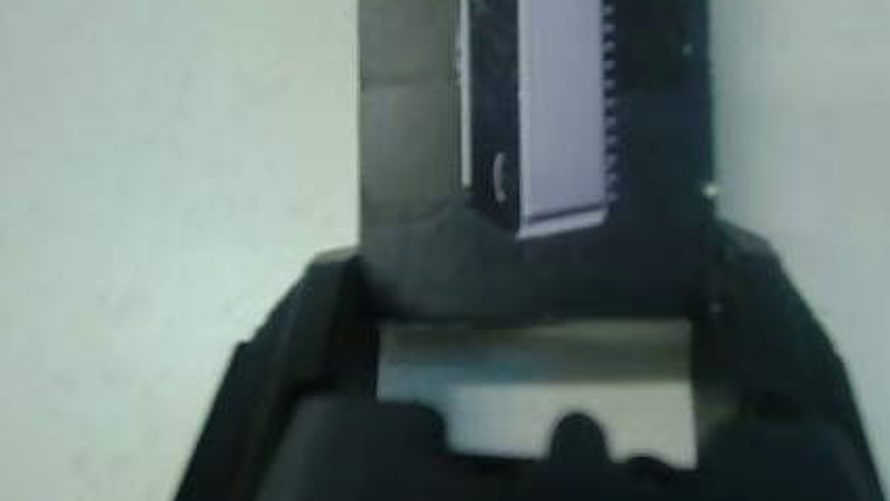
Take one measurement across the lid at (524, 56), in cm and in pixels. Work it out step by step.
Actual size ≈ 5.6 cm
Opposite edges: (361, 58), (706, 55)
Size in the image = √((706 − 361)² + (58 − 55)²) = 345 px
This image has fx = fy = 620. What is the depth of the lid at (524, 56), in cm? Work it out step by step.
Distance from the camera = focal length × actual size ÷ size in the image = 620 × 5.6 ÷ 345 = 10.1 cm
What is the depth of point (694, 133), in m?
0.09
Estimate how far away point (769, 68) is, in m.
0.13
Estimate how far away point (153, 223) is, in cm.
12.6
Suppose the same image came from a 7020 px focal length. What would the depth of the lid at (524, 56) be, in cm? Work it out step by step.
Distance from the camera = focal length × actual size ÷ size in the image = 7020 × 5.6 ÷ 345 = 113.9 cm
